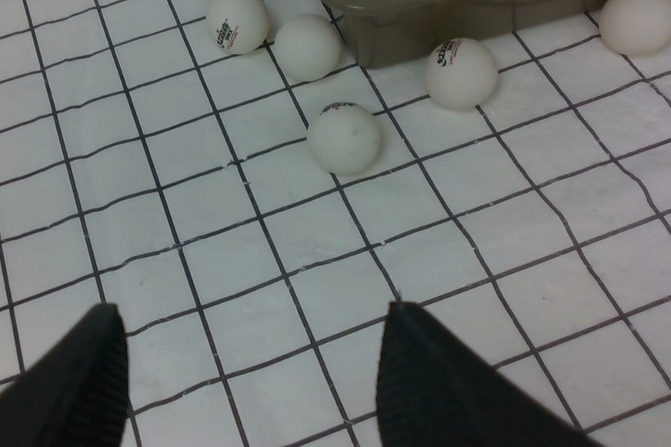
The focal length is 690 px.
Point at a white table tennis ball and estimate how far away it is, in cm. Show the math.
Position in the image: (461, 67)
Endpoints: (425, 74), (497, 74)
Apparent span = 497 - 425 = 72 px
True span ≈ 3.9 cm
Distance from the camera = focal length * true span / apparent span = 690 * 3.9 / 72 = 37.4 cm
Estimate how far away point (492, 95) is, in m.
0.413
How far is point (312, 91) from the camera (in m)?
0.429
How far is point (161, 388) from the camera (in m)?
0.342
